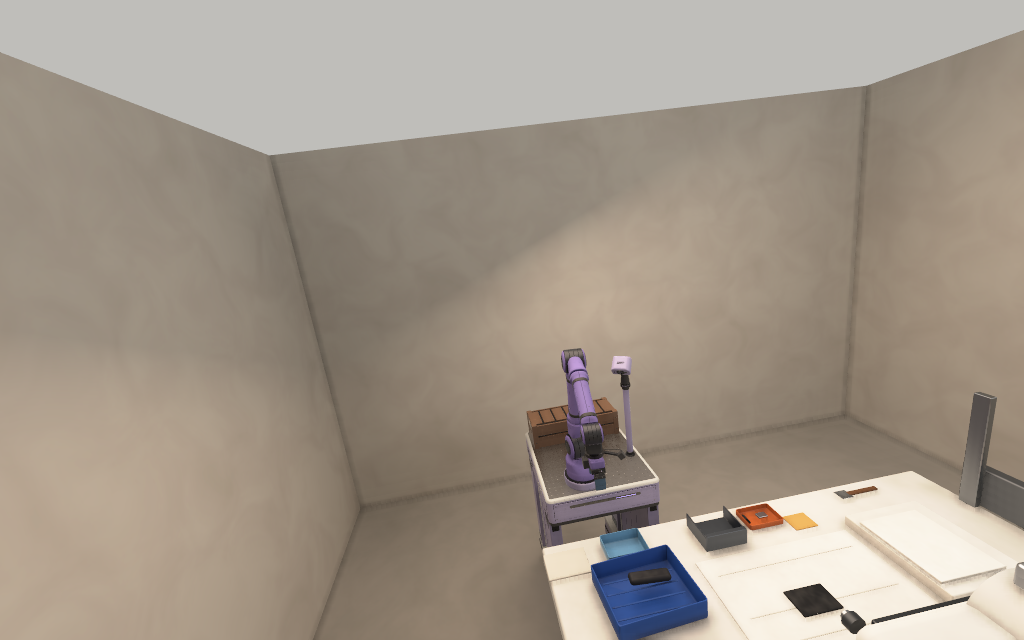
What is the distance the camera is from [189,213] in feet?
6.327

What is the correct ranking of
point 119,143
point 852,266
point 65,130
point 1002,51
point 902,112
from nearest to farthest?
point 65,130 < point 119,143 < point 1002,51 < point 902,112 < point 852,266

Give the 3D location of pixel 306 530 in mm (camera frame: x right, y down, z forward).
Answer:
(-1304, 1336, 2560)

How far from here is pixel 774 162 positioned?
10.952ft

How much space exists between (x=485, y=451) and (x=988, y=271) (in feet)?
12.626

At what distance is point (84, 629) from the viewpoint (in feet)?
3.869

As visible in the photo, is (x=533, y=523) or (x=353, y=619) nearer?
(x=353, y=619)

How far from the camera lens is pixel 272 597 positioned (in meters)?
2.098

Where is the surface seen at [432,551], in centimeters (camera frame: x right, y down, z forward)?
(-58.6, 170.7, 297.5)

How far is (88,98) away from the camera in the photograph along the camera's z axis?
1476 millimetres

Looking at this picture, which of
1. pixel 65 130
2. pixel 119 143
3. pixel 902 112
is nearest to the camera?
pixel 65 130

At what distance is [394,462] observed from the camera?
351.2 centimetres

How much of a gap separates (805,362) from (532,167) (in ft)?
10.231

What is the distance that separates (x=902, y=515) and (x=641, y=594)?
117.1 cm

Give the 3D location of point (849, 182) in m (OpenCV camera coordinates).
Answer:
(2.891, -1.178, 3.456)

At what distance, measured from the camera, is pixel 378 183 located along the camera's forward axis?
3007 millimetres

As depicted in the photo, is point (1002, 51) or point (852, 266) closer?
point (1002, 51)

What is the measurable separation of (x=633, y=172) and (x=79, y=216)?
3.166m

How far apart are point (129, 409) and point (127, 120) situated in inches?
45.89

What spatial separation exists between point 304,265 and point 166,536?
2.003 metres

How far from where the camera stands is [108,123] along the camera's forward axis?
154.6cm

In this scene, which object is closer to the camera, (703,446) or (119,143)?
(119,143)

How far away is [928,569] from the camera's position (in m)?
1.453
